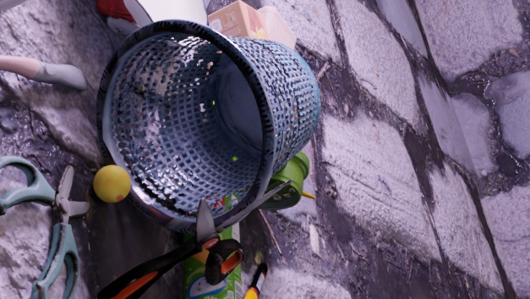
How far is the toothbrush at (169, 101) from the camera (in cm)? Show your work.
Edges: (132, 97), (204, 102)
Physical size across the view ≈ 9.7 cm
Size in pixels = √((204 - 132)² + (102 - 97)²) = 72 px
Focal length ≈ 780 px
Depth = focal length · physical size / size in pixels = 780 · 9.7 / 72 = 105.1 cm
